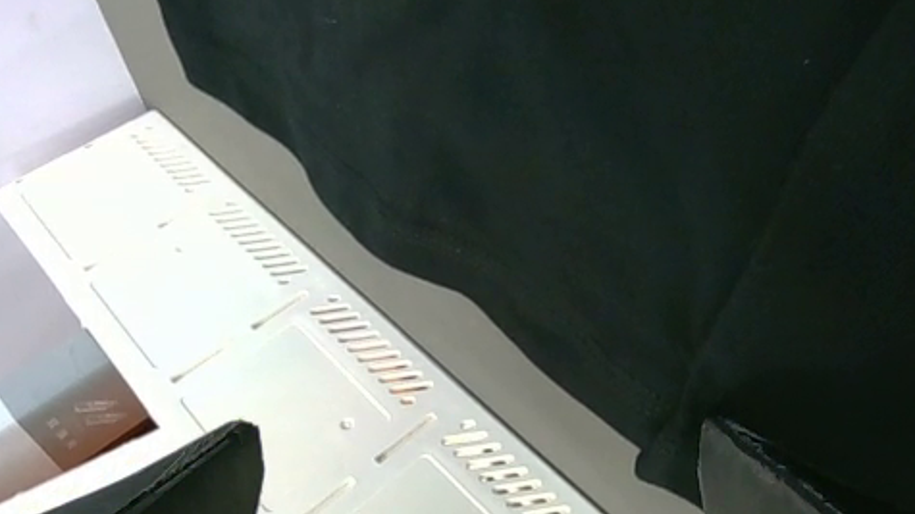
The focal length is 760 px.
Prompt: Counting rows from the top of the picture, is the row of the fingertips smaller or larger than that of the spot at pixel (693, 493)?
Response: Smaller

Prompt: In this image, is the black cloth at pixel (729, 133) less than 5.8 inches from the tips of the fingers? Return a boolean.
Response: True

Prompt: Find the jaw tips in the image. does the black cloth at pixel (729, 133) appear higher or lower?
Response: Higher

